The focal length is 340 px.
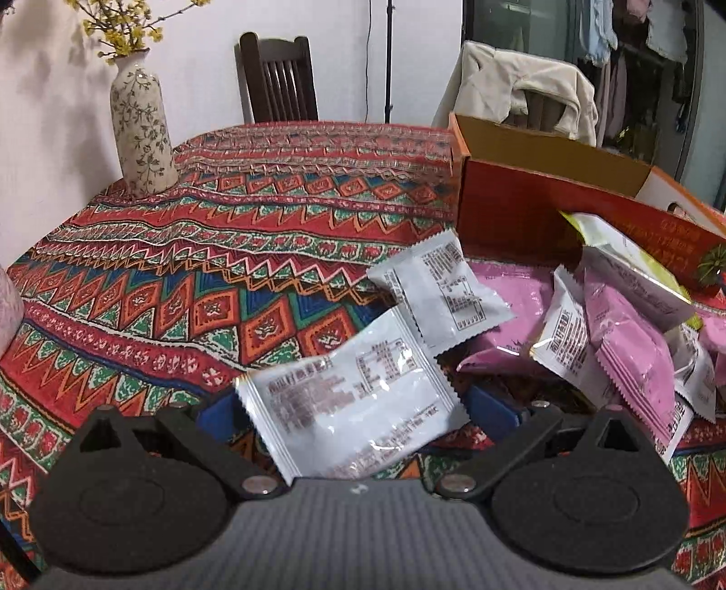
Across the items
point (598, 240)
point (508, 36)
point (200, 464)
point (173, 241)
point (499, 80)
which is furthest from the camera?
point (508, 36)

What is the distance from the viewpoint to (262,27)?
0.66 meters

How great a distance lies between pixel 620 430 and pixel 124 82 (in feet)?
1.61

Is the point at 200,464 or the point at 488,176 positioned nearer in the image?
the point at 200,464

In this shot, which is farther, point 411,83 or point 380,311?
point 411,83

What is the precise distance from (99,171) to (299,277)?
16.39 inches

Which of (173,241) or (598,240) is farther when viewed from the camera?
(173,241)

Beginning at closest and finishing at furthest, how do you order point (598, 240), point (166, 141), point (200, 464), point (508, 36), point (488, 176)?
point (200, 464) < point (598, 240) < point (488, 176) < point (166, 141) < point (508, 36)

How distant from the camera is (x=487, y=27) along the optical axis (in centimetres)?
132.6

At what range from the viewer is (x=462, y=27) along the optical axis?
1299 millimetres

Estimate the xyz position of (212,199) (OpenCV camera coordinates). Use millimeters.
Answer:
(-155, -108, 322)

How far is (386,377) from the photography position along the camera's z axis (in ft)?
0.46

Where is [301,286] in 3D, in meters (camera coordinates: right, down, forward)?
(-0.038, -0.010, 0.216)

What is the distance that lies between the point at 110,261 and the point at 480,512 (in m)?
0.33

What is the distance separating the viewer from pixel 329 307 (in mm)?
201

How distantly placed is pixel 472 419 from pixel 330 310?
0.10 meters

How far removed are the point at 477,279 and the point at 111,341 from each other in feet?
0.77

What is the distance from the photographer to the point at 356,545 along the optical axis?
0.143 ft

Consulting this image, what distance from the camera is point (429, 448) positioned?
134 mm

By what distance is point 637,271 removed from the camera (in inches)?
5.72

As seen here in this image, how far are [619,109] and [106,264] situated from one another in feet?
12.36

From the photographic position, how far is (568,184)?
200mm

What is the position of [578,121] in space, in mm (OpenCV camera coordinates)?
(753, -623, 866)
